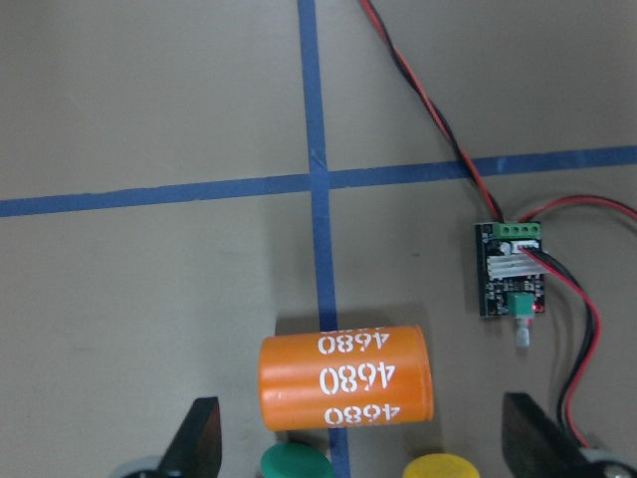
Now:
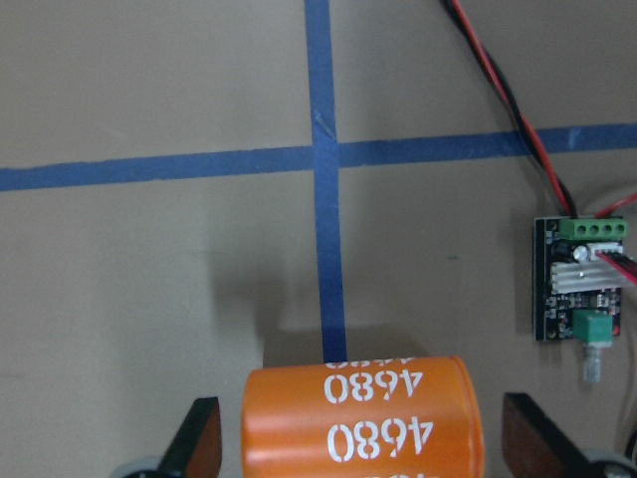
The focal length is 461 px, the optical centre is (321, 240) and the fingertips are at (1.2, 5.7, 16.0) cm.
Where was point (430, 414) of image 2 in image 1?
[393, 361]
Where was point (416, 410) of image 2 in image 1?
[383, 358]
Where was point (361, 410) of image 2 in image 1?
[344, 358]
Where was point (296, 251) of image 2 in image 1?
[298, 251]
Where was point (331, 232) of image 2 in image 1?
[325, 236]
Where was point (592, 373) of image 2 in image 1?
[522, 340]
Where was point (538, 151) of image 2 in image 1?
[474, 175]
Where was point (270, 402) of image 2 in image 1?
[278, 355]
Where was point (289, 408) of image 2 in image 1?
[292, 359]
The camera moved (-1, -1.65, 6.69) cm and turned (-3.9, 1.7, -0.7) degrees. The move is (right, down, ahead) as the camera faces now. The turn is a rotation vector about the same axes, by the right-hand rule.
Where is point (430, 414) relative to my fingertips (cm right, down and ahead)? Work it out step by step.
Same point in image 1: (393, 361)
Lens distortion: small
With the camera's turn undone = (393, 361) rotated by (3.9, -1.7, 0.7) degrees = (377, 328)
Disparity in y = 328 - 414 = -86 px
Pixels from centre = 328 - 240 = 88 px
Depth = (focal length * move down - pixels from centre * move ahead) / disparity = (461 * (-1.65) - 88 * 6.69) / (-86) = (-760.65 - 588.72) / (-86) = -1349.37 / (-86) = 15.7 cm
Right of the camera = (x - centre x) * depth / focal length = (430 - 321) * 15.7 / 461 = 3.7 cm
Down from the camera = (y - centre y) * depth / focal length = (414 - 240) * 15.7 / 461 = 5.9 cm
From the fingertips = (right, down, depth) - fingertips = (3.7, 5.9, 15.7) - (1.2, 5.7, 16.0) = (2.5, 0.2, -0.3) cm
Would the fingertips close on that exact spot? maybe
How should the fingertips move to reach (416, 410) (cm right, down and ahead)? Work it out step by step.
Same point in image 1: (383, 358)
Lens distortion: small
With the camera's turn undone = (383, 358) rotated by (3.9, -1.7, 0.7) degrees = (367, 325)
Disparity in y = 325 - 410 = -85 px
Pixels from centre = 325 - 240 = 85 px
Depth = (focal length * move down - pixels from centre * move ahead) / disparity = (461 * (-1.65) - 85 * 6.69) / (-85) = (-760.65 - 568.65) / (-85) = -1329.3 / (-85) = 15.6 cm
Right of the camera = (x - centre x) * depth / focal length = (416 - 321) * 15.6 / 461 = 3.2 cm
Down from the camera = (y - centre y) * depth / focal length = (410 - 240) * 15.6 / 461 = 5.8 cm
From the fingertips = (right, down, depth) - fingertips = (3.2, 5.8, 15.6) - (1.2, 5.7, 16.0) = (2.0, 0.1, -0.4) cm
Would the fingertips close on that exact spot? yes
